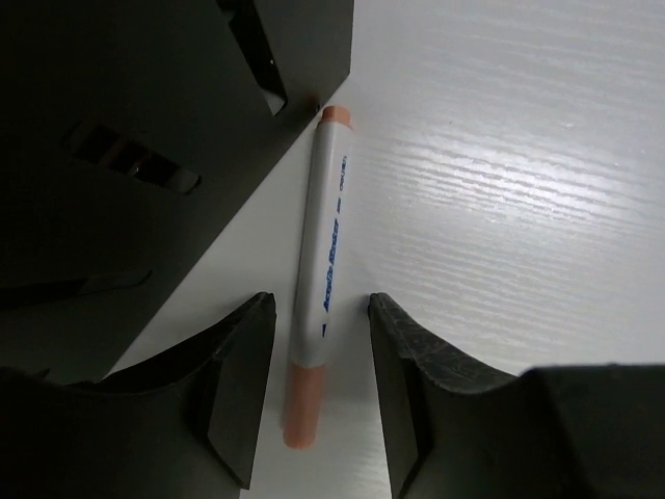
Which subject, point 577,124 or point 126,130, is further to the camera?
point 577,124

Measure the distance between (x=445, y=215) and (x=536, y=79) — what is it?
0.202 feet

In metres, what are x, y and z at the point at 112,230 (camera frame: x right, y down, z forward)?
(-0.045, -0.005, 0.081)

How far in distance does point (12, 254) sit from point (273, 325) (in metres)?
0.10

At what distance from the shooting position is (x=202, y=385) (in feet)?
0.24

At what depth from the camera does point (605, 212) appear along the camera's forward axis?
150 mm

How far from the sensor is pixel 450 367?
7.9 centimetres

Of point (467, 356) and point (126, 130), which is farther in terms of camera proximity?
point (467, 356)

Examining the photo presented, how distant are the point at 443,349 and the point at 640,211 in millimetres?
115

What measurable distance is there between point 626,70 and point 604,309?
9.0 centimetres

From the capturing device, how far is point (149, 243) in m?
0.10

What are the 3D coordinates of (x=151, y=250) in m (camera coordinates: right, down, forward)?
(-0.048, -0.001, 0.105)

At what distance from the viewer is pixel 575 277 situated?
5.92 inches

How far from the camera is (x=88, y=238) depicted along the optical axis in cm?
7.5

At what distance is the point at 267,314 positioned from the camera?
0.451 feet

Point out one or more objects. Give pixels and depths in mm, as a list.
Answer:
- pen (322,229): 149 mm
- black box (155,126): 69 mm

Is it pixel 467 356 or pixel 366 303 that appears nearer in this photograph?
pixel 467 356

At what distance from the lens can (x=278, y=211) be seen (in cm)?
15.2
